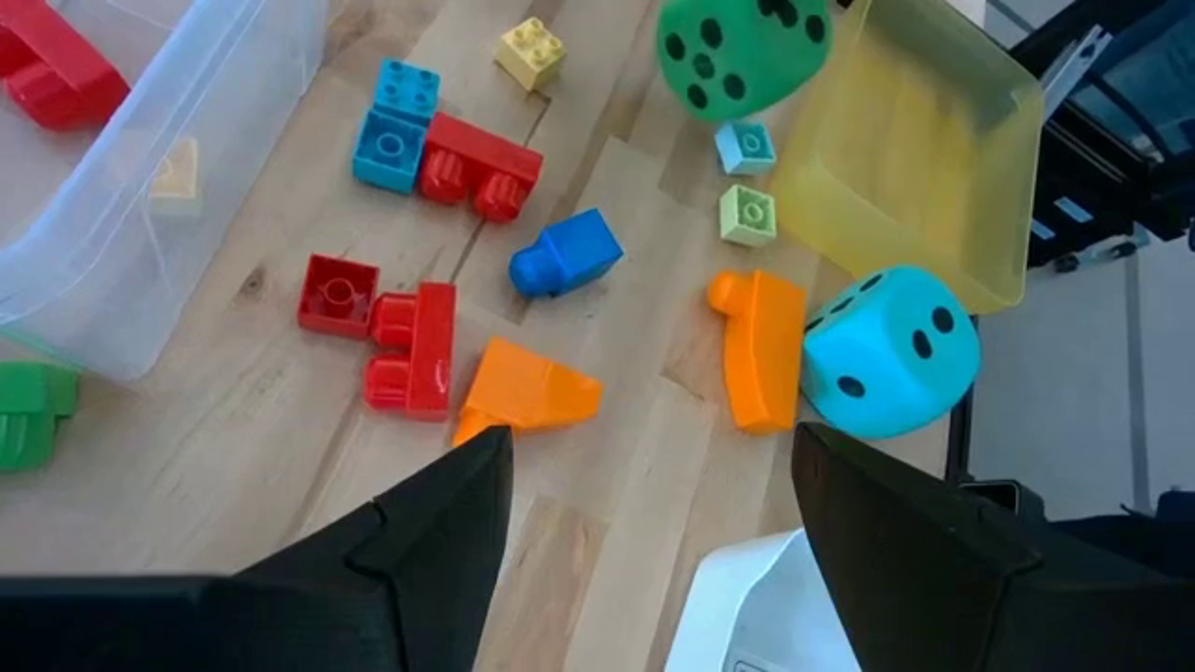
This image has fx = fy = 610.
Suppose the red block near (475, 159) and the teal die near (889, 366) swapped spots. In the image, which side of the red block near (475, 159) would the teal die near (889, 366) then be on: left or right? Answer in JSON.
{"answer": "left"}
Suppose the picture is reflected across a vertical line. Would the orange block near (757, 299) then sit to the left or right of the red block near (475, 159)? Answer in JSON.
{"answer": "left"}
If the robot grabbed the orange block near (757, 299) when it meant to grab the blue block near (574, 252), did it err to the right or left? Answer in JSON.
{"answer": "right"}
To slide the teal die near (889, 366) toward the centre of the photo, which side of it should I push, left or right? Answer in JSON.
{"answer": "right"}
